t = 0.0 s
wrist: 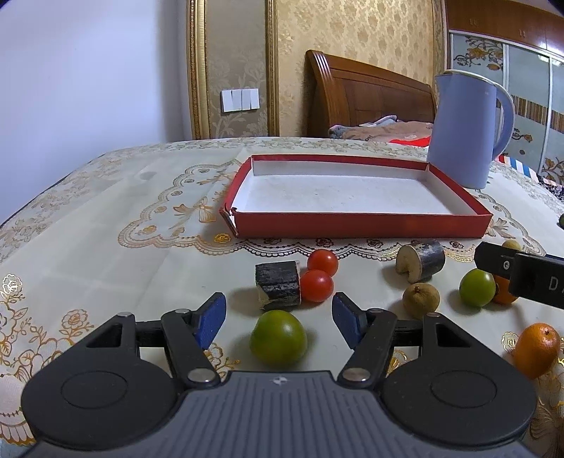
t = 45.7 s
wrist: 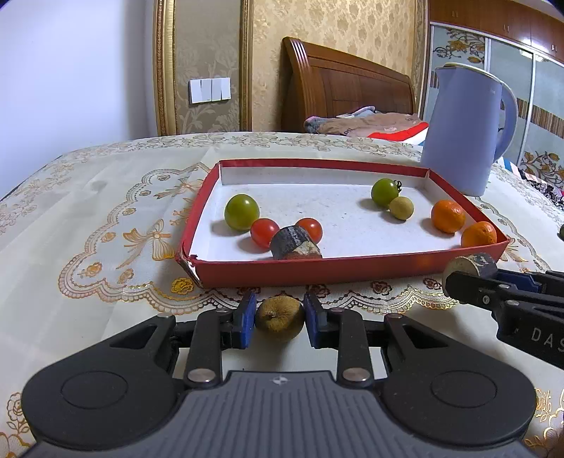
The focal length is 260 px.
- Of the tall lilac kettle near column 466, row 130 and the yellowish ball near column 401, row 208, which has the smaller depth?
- the yellowish ball
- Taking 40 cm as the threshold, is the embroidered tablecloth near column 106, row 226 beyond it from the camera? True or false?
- false
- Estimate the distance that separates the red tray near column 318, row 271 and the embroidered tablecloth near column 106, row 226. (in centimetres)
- approximately 24.4 cm
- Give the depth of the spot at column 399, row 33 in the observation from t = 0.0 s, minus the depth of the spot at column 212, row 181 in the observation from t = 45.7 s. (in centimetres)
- 121.7 cm
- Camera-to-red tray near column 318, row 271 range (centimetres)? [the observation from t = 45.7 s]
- approximately 18.9 cm
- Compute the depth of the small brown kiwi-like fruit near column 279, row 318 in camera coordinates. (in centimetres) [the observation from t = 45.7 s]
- approximately 13.0 cm
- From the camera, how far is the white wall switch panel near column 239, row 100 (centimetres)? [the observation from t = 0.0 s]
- approximately 97.4 cm
